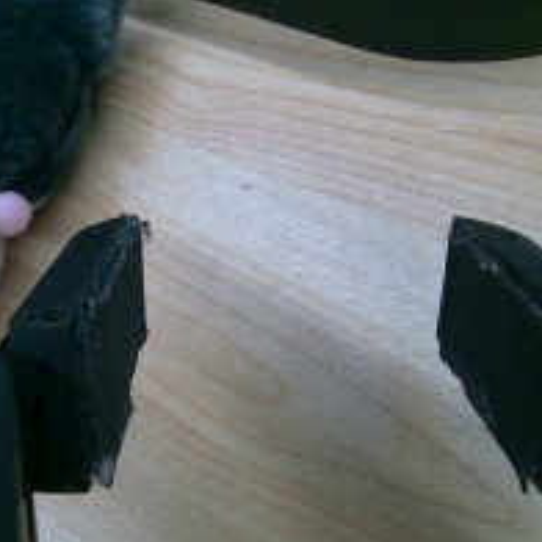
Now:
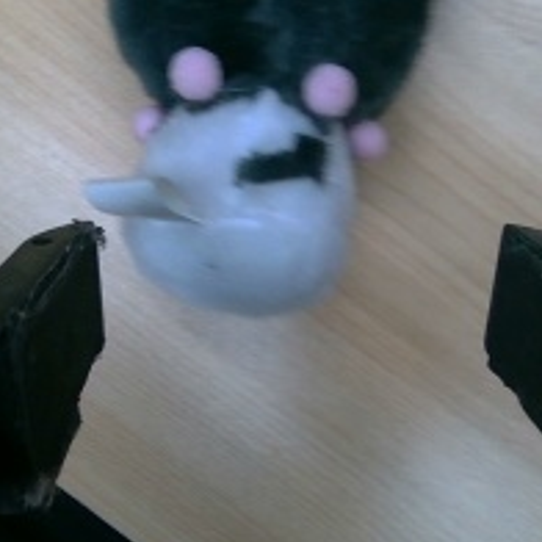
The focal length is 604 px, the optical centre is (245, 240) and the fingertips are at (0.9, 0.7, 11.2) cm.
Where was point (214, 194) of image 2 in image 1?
out of view
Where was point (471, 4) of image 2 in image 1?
[151, 125]
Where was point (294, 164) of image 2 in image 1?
out of view
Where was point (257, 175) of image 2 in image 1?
out of view
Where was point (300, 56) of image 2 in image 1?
out of view
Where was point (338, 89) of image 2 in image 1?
out of view
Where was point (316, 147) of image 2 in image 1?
out of view
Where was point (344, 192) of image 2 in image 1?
out of view
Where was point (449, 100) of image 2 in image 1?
[133, 205]
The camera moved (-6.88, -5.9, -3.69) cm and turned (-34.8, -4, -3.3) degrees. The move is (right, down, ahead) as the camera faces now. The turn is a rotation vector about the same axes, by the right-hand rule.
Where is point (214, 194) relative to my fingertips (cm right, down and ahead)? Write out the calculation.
Match in image 1: out of view, so can't triangulate
Estimated depth ~ 11.8 cm
Right of the camera = (x - centre x) * depth / focal length = (214 - 245) * 11.8 / 604 = -0.6 cm
Down from the camera = (y - centre y) * depth / focal length = (194 - 240) * 11.8 / 604 = -0.9 cm
From the fingertips = (right, down, depth) - fingertips = (-0.6, -0.9, 11.8) - (0.9, 0.7, 11.2) = (-1.5, -1.6, 0.6) cm
Is that point where the fingertips would close? maybe
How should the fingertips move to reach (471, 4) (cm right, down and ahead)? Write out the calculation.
Match in image 1: (151, 125)
Lens distortion: small
Without the rotation = (151, 125) rotated by (34.8, 4, 3.3) degrees = (189, -379)
Parallax in y = -379 - 4 = -383 px
Pixels from centre = -379 - 240 = -619 px
Depth = (focal length * move down - pixels from centre * move ahead) / parallax = (604 * (-5.9) - (-619) * (-3.69)) / (-383) = (-3563.6 - 2284.11) / (-383) = -5847.71 / (-383) = 15.3 cm
Right of the camera = (x - centre x) * depth / focal length = (471 - 245) * 15.3 / 604 = 5.7 cm
Down from the camera = (y - centre y) * depth / focal length = (4 - 240) * 15.3 / 604 = -6.0 cm
From the fingertips = (right, down, depth) - fingertips = (5.7, -6.0, 15.3) - (0.9, 0.7, 11.2) = (4.8, -6.7, 4.1) cm
Is that point where the fingertips would close? no
